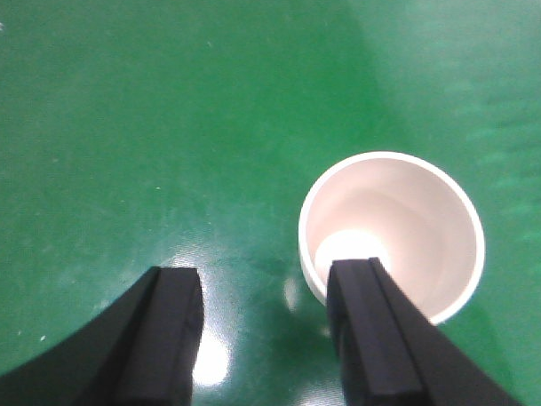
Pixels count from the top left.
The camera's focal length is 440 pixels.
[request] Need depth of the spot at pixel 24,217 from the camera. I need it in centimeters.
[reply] 30.9 cm
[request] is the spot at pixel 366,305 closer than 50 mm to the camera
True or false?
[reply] False
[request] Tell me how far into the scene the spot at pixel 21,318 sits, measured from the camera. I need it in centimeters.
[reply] 28.8 cm
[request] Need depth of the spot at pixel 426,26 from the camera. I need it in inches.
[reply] 13.8 in
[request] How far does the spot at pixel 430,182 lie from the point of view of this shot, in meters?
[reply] 0.209 m
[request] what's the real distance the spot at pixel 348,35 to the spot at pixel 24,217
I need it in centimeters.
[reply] 28.0 cm
